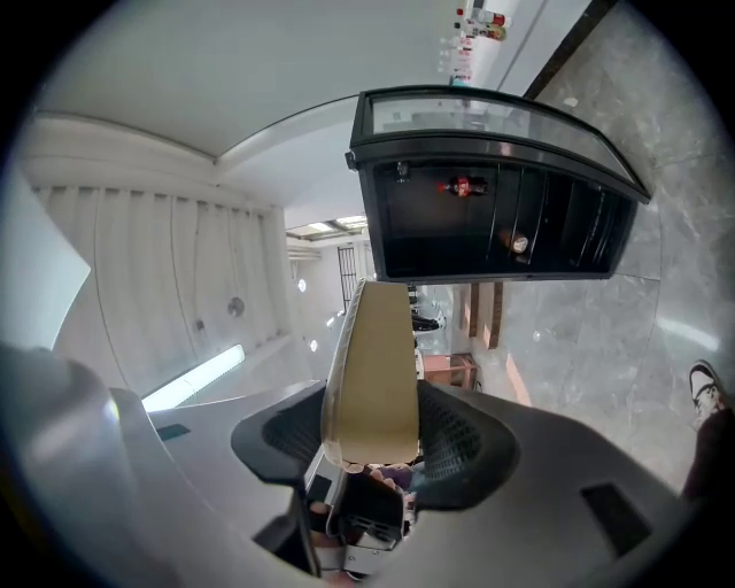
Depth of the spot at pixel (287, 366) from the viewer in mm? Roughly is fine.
3102 millimetres
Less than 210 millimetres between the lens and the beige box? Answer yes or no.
yes
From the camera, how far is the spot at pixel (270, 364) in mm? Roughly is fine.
2671 millimetres
